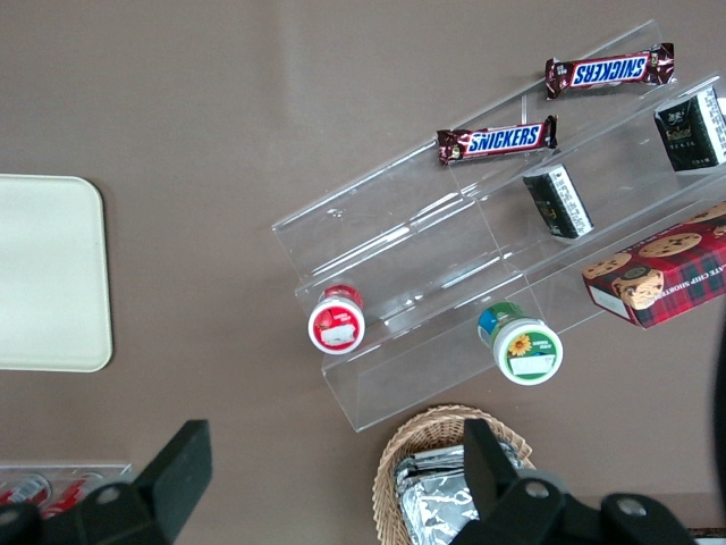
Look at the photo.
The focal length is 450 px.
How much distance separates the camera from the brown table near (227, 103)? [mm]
541 mm
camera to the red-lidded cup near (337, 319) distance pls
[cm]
39.9 cm
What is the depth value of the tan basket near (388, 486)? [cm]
59.2 cm
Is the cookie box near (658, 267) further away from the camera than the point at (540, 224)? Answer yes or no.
No
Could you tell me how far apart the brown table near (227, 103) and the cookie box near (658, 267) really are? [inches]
19.0 in
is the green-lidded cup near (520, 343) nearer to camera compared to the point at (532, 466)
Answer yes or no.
Yes
